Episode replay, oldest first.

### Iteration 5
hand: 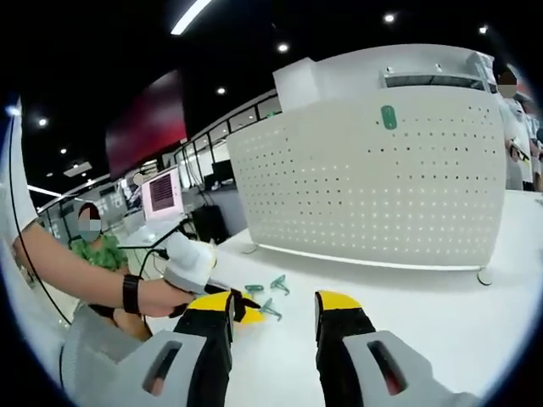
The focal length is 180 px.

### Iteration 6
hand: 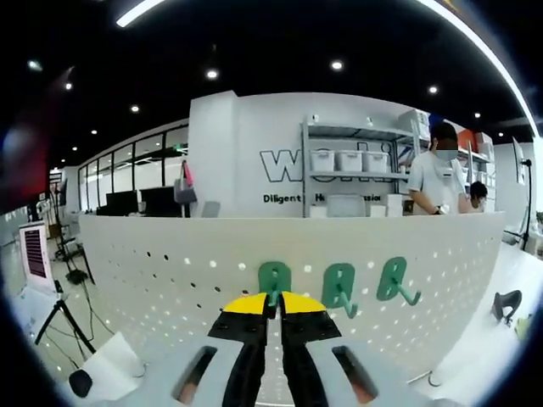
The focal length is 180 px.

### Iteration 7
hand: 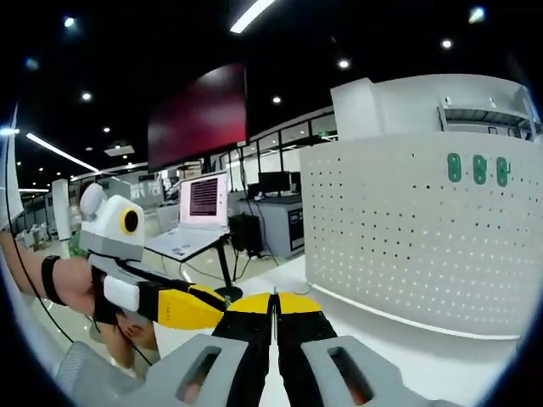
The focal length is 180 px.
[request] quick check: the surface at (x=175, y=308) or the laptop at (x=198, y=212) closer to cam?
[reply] The nearer to the camera, of the surface at (x=175, y=308) and the laptop at (x=198, y=212), is the surface at (x=175, y=308).
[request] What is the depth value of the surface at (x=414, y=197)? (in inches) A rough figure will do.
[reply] The surface at (x=414, y=197) has a depth from the camera of 9 inches.
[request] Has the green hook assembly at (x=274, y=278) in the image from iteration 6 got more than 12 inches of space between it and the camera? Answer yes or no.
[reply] No
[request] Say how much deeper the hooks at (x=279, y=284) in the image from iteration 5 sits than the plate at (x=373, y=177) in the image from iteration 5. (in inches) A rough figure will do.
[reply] The distance from the camera to the hooks at (x=279, y=284) in the image from iteration 5 minus the distance to the plate at (x=373, y=177) in the image from iteration 5 comes out to 3 inches.
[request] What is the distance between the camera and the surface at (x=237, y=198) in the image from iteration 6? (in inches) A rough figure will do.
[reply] The camera sees the surface at (x=237, y=198) in the image from iteration 6 at a depth of 101 inches.
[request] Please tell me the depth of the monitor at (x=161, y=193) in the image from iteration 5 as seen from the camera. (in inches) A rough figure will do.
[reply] Looking through the camera, the monitor at (x=161, y=193) in the image from iteration 5 is about 30 inches away.
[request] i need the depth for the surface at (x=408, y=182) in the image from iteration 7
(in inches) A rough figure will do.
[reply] The surface at (x=408, y=182) in the image from iteration 7 sits 9 inches from the camera.
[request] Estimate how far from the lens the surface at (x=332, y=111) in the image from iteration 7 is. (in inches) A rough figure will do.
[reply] The surface at (x=332, y=111) in the image from iteration 7 has a depth from the camera of 127 inches.
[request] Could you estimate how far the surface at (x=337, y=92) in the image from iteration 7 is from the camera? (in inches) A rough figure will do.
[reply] As far as I can tell, the surface at (x=337, y=92) in the image from iteration 7 is 91 inches from the camera.
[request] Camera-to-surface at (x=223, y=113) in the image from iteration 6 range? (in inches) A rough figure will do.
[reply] The distance between the lens and the surface at (x=223, y=113) in the image from iteration 6 is 87 inches.
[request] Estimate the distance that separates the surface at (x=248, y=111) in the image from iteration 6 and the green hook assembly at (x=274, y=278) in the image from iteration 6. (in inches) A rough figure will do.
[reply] The distance from the surface at (x=248, y=111) in the image from iteration 6 to the green hook assembly at (x=274, y=278) in the image from iteration 6 is 110 inches.
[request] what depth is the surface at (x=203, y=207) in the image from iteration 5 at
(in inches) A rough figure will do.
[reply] The depth of the surface at (x=203, y=207) in the image from iteration 5 is 104 inches.
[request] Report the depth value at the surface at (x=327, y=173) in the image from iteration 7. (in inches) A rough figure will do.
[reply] In camera coordinates, the surface at (x=327, y=173) in the image from iteration 7 has a depth of 15 inches.
